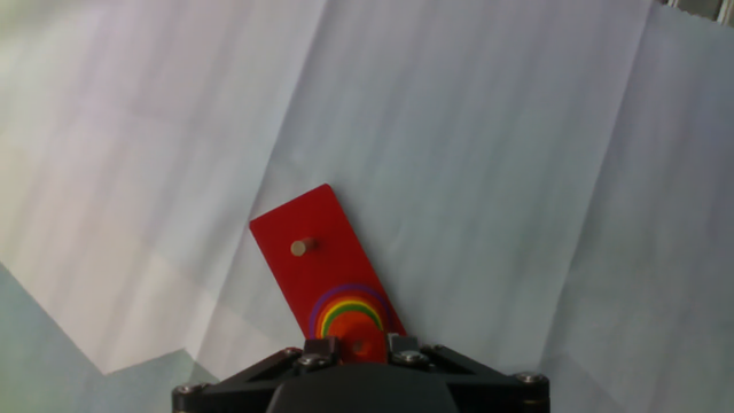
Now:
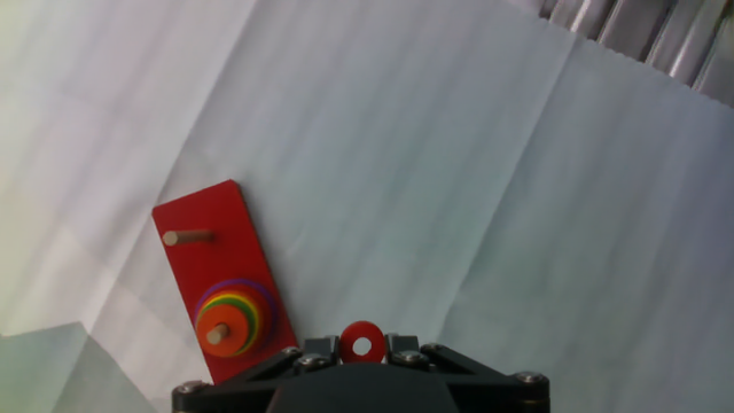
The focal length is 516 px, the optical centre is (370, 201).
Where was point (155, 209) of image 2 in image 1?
[251, 222]
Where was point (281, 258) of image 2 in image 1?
[383, 259]
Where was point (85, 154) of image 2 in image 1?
[168, 173]
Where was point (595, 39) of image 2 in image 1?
[670, 3]
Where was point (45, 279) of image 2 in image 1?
[141, 308]
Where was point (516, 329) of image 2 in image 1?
[629, 304]
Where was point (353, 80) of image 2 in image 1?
[434, 69]
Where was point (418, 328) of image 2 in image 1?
[531, 315]
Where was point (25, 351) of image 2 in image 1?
[129, 387]
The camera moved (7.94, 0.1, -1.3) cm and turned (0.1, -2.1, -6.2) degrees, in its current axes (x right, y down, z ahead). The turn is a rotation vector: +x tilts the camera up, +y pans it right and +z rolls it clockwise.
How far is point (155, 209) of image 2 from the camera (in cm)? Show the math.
Same point in image 1: (251, 222)
Lens distortion: small
With the camera's turn undone = (251, 222) rotated by (-0.1, 2.1, 6.2) degrees = (269, 211)
Disparity in x = 269 - 155 = 114 px
Pixels from centre = 269 - 370 = -101 px
Depth = (focal length · move right - pixels from centre · move ahead) / disparity = (516 · 7.94 - (-101) · (-1.3)) / 114 = (4097.04 - 131.3) / 114 = 3965.74 / 114 = 34.8 cm
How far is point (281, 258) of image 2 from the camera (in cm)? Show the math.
Same point in image 1: (383, 259)
Lens distortion: small
With the camera's turn undone = (383, 259) rotated by (-0.1, 2.1, 6.2) degrees = (396, 262)
Disparity in x = 396 - 281 = 115 px
Pixels from centre = 396 - 370 = 26 px
Depth = (focal length · move right - pixels from centre · move ahead) / disparity = (516 · 7.94 - 26 · (-1.3)) / 115 = (4097.04 - (-33.8)) / 115 = 4130.84 / 115 = 35.9 cm
